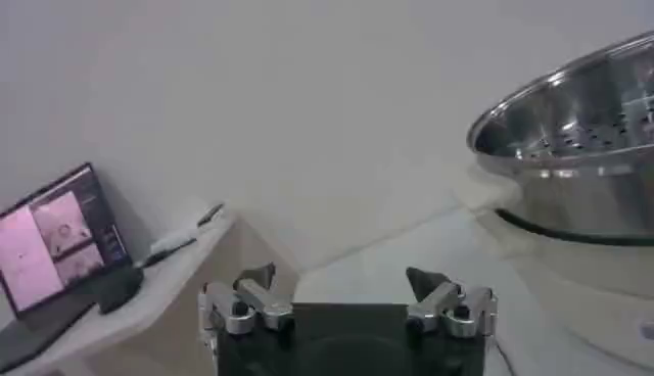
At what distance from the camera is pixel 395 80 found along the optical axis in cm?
62.8

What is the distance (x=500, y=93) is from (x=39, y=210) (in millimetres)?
1005

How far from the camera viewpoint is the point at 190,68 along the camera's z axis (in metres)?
0.658

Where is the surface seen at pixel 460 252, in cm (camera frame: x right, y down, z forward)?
(22.7, 10.8, 56.3)

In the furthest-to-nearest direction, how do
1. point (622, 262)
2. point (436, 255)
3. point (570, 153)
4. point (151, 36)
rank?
point (151, 36), point (436, 255), point (570, 153), point (622, 262)

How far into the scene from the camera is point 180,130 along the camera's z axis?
69.9 centimetres

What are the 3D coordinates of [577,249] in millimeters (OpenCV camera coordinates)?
(201, 49, 266)

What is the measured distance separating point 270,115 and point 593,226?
0.554 m

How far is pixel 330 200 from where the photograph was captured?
0.718m

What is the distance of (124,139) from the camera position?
28.21 inches

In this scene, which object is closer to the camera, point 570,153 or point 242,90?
point 570,153

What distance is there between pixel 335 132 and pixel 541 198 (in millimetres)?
448

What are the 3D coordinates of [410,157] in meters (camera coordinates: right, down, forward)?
(0.171, -0.061, 0.673)

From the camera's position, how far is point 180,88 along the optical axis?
0.671 meters

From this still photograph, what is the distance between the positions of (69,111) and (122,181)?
0.175 metres

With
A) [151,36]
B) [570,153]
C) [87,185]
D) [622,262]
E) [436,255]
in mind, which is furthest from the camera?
[87,185]

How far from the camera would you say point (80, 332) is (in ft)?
1.621

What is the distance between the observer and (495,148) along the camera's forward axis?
397 mm

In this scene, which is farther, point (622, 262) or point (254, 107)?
point (254, 107)

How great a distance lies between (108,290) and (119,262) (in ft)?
0.737

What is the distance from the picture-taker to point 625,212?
220 mm

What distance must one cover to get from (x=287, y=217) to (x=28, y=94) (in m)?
0.602
